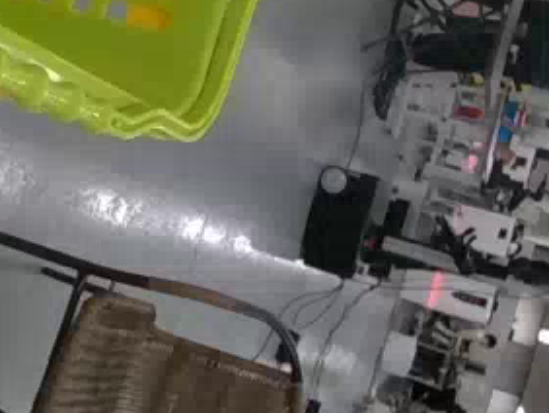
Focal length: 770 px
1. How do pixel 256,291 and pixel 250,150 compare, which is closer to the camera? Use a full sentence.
Pixel 256,291 and pixel 250,150 differ in depth, and the closer of them is pixel 250,150.
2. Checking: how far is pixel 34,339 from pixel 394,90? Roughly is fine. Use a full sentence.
distance from pixel 34,339 to pixel 394,90 is roughly 4.1 m
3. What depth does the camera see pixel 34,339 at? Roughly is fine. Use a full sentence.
The range from the camera to pixel 34,339 is 2.0 m.
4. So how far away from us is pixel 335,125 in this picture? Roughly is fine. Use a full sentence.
Pixel 335,125 sits 4.4 m from the camera.
